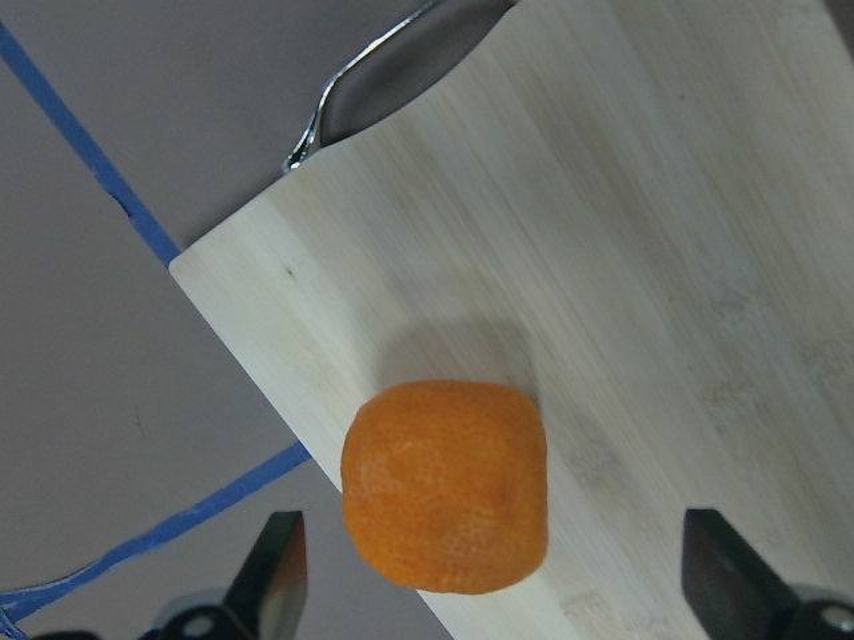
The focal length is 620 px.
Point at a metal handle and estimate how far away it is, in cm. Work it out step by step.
Location: (368, 72)
Edge pixels: (370, 44), (412, 99)
Size in the image = sqrt((412 - 370)**2 + (99 - 44)**2) = 69 px
Actual size ~ 2.3 cm
Depth = focal length * actual size / size in the image = 620 * 2.3 / 69 = 20.7 cm
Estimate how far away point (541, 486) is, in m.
0.201
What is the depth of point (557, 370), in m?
0.233
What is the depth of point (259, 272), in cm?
23.8
